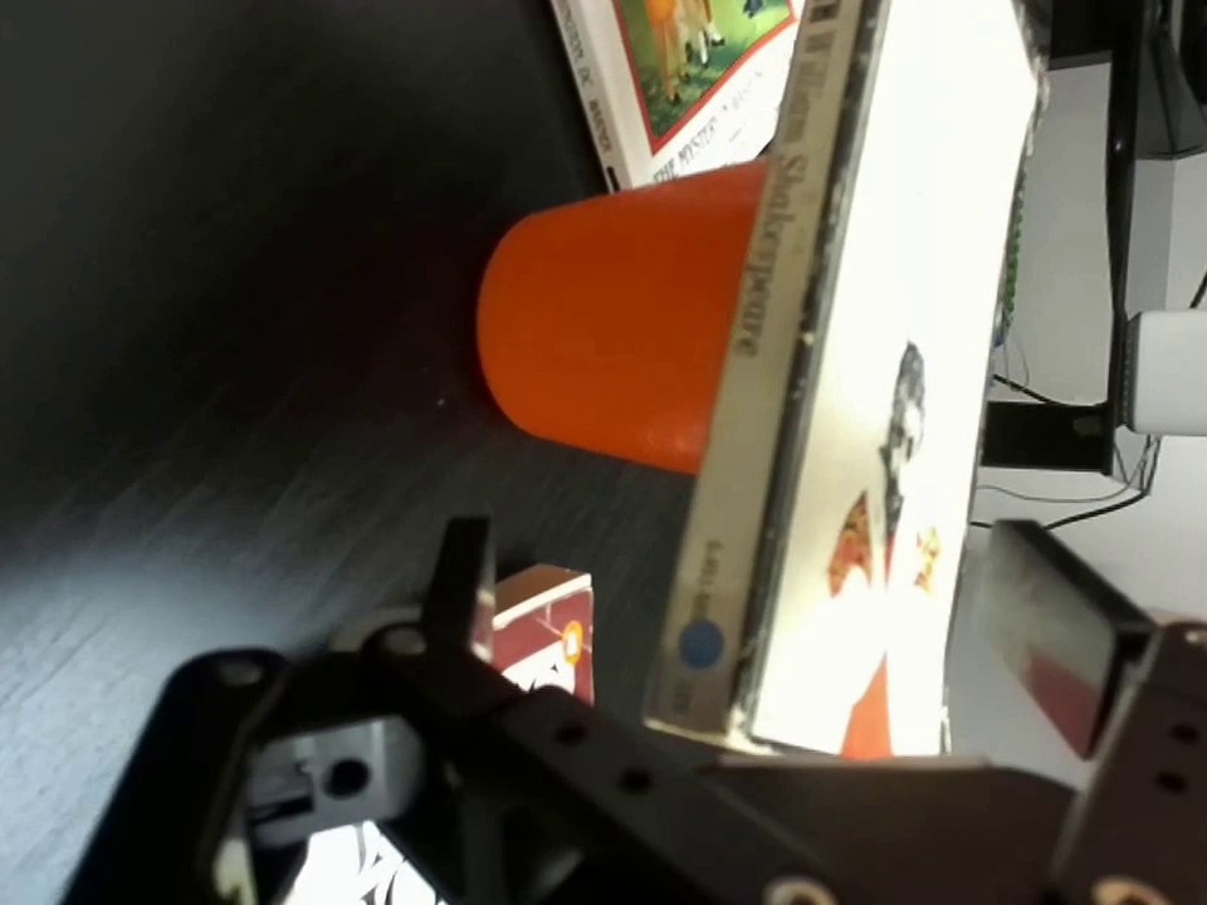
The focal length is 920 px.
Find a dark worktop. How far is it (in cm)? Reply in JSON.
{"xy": [127, 252], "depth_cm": 14.8}
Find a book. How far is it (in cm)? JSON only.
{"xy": [861, 377], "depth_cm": 14.8}
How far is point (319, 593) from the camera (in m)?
0.187
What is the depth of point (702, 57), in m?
0.280
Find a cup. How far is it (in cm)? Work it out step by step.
Position in the image: (616, 328)
Edges: (574, 446), (630, 192)
Apparent span = √((630 - 574)² + (446 - 192)²) = 260 px
Real span ≈ 6.0 cm
Distance from the camera = focal length × real span / apparent span = 920 × 6.0 / 260 = 21.2 cm
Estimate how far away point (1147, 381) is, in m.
0.749
